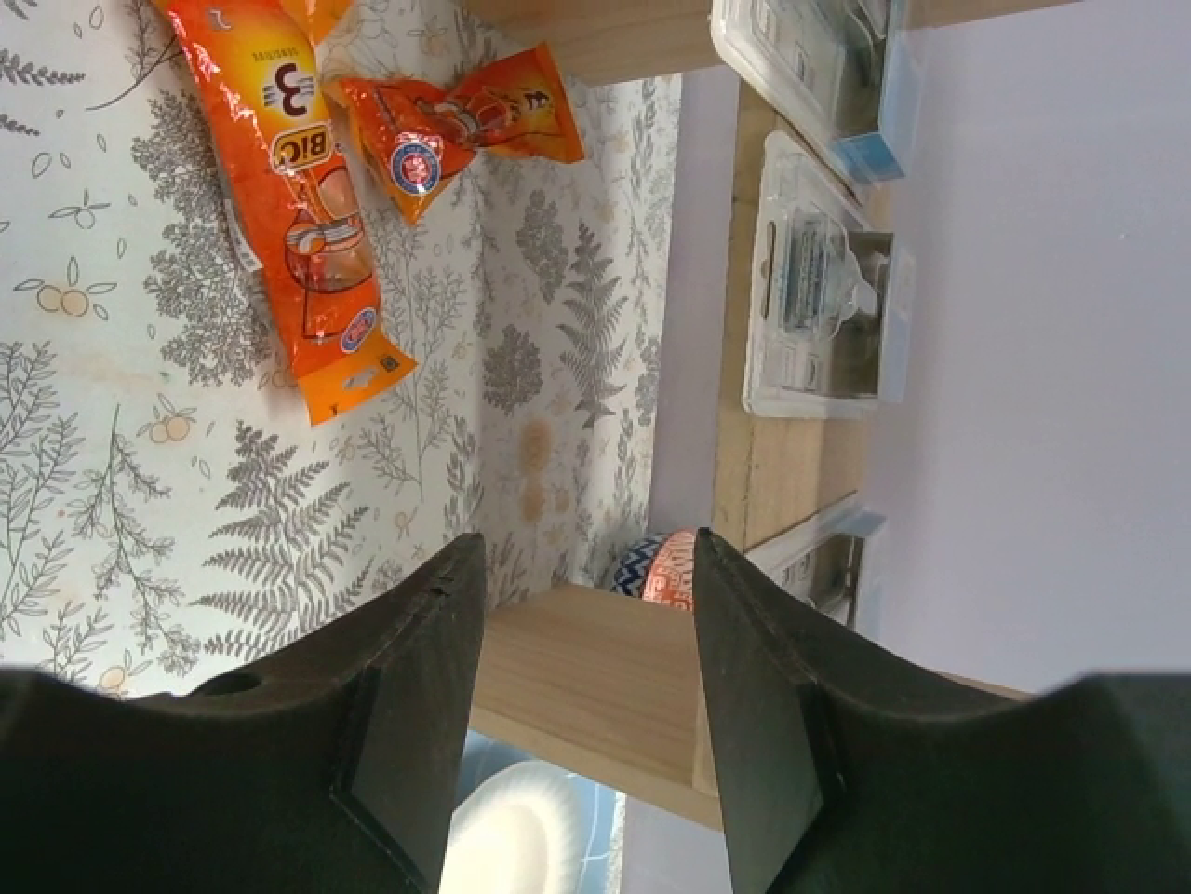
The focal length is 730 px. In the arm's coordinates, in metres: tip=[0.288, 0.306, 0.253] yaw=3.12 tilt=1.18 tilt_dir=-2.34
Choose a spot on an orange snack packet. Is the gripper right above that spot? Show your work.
Orange snack packet: pixel (419, 131)
Going straight down, the gripper lands at: (60, 463)
Error right in the image ≈ 0.152 m
Error up in the image ≈ 0.151 m
Image right, in the arm's axes = (cos(yaw), sin(yaw)) = (cos(3.12), sin(3.12)) = (-1.000, 0.022)
Image up, in the arm's axes = (-sin(yaw), cos(yaw)) = (-0.022, -1.000)
Move = error right × image right + error up × image up = 0.152 × (-1.000, 0.022) + 0.151 × (-0.022, -1.000) = (-0.155, -0.148) m
New position = tip + move = (0.288, 0.306) + (-0.155, -0.148) = (0.133, 0.158) m
Length of the move = √((-0.155)² + (-0.148)²) = 0.214 m
Lined up (within 0.02 m)? 0.214 ≥ 0.02, so no
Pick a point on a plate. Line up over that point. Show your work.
Plate: pixel (514, 842)
Going straight down, the gripper lands at: (60, 463)
Error right in the image ≈ 0.251 m
Error up in the image ≈ -0.299 m
Image right, in the arm's axes = (cos(yaw), sin(yaw)) = (cos(3.12), sin(3.12)) = (-1.000, 0.022)
Image up, in the arm's axes = (-sin(yaw), cos(yaw)) = (-0.022, -1.000)
Move = error right × image right + error up × image up = 0.251 × (-1.000, 0.022) + (-0.299) × (-0.022, -1.000) = (-0.244, 0.305) m
New position = tip + move = (0.288, 0.306) + (-0.244, 0.305) = (0.044, 0.611) m
Length of the move = √((-0.244)² + 0.305²) = 0.391 m
Lined up to begin with (within 0.02 m)? 0.391 ≥ 0.02, so no
